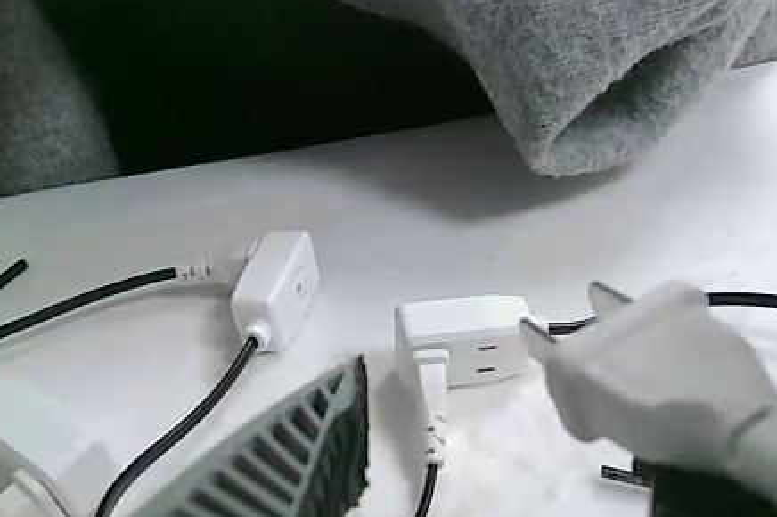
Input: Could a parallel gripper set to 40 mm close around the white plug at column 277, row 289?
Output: Yes
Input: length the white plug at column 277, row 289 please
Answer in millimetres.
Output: 42 mm
